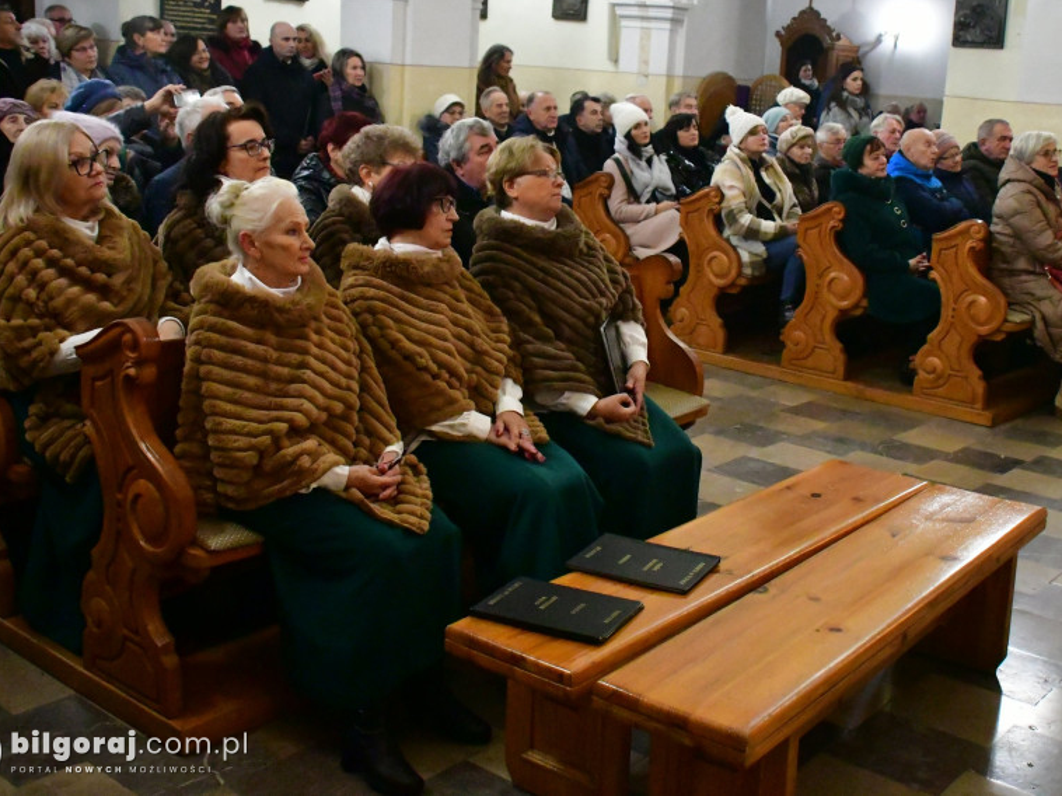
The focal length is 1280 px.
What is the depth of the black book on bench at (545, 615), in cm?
253.1
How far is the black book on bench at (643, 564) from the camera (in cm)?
279.1
